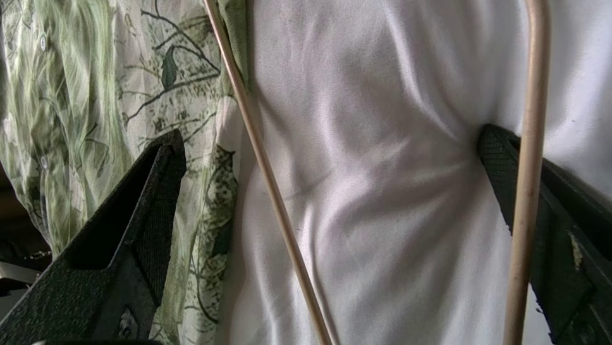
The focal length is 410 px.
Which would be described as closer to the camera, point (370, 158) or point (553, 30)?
point (553, 30)

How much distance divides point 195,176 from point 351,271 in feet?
0.325

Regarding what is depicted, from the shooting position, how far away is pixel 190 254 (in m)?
0.204

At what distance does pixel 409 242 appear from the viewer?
117 millimetres

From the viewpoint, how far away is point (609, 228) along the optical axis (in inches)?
2.87

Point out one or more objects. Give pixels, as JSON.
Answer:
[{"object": "hanger", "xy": [251, 137]}]

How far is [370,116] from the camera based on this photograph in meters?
0.120

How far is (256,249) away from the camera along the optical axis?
0.170m

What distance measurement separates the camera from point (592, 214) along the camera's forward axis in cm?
7.5

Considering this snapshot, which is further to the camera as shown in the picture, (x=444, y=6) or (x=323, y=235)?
(x=323, y=235)

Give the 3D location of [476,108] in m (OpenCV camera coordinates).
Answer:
(0.041, -0.015, 0.098)

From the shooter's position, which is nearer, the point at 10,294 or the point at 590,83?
the point at 590,83

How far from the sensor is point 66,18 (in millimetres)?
270

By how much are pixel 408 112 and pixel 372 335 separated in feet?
0.236

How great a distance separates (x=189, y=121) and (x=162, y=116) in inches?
0.90

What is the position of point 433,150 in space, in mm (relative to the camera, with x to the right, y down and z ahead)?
(34, -6, 107)

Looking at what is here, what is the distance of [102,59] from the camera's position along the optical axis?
0.819 ft

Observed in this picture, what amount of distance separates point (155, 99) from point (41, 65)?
0.199 meters
